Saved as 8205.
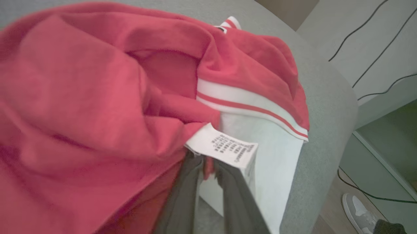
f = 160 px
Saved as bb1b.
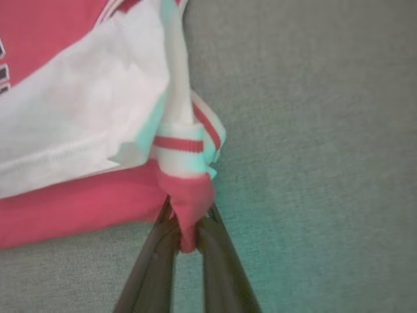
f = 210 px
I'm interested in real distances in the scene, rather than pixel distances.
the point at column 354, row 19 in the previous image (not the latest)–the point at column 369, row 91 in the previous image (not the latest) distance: 33.5 cm
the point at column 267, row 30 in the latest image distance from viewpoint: 15.0 cm
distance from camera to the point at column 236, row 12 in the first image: 35.9 cm
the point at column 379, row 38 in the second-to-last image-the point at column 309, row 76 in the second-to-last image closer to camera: the point at column 309, row 76 in the second-to-last image
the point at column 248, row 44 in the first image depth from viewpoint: 13.9 cm
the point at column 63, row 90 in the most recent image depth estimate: 8.8 cm
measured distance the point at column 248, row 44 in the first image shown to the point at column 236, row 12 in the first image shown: 29.0 cm
